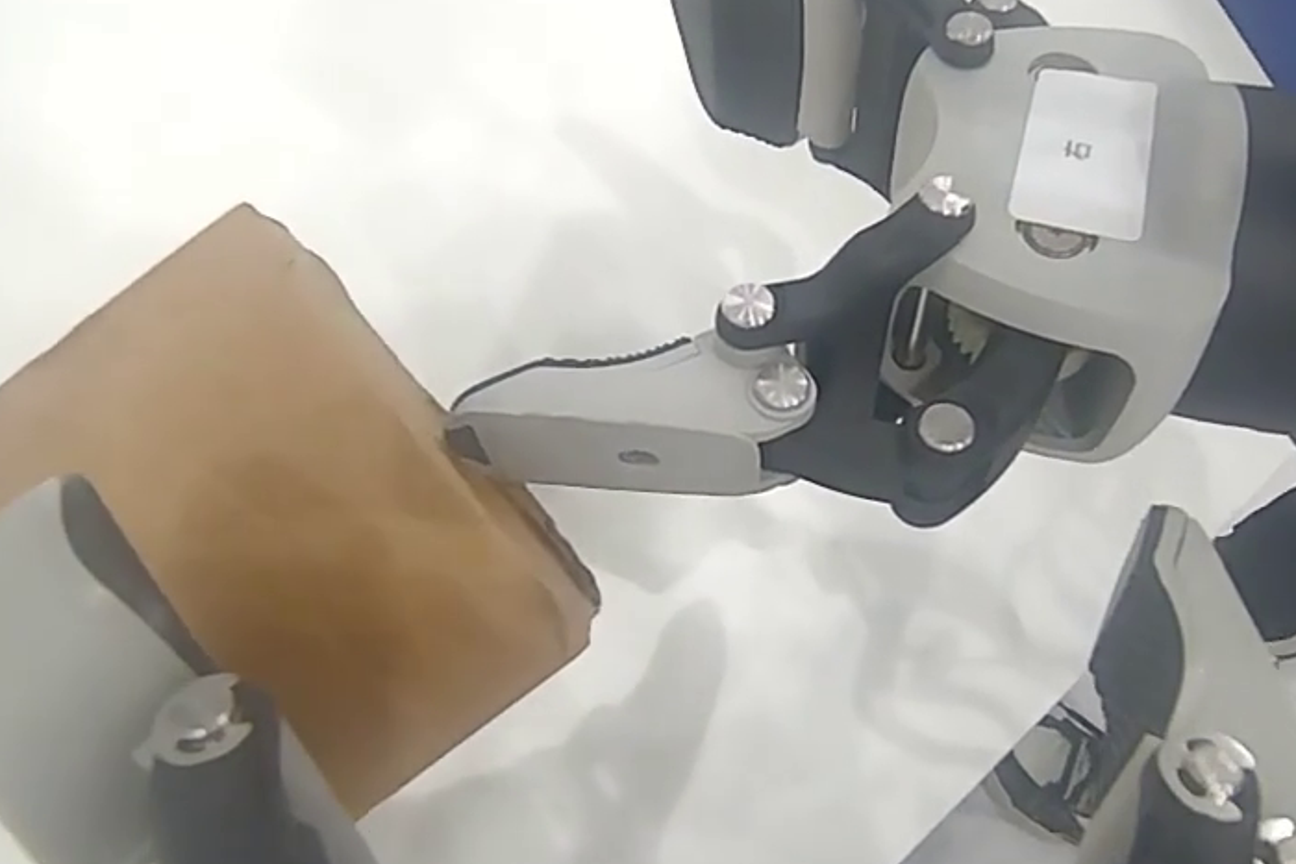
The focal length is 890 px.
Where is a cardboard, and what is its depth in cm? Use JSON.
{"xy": [256, 439], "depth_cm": 11.6}
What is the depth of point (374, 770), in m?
0.125
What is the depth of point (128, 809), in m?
0.082
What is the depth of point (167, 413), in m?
0.114
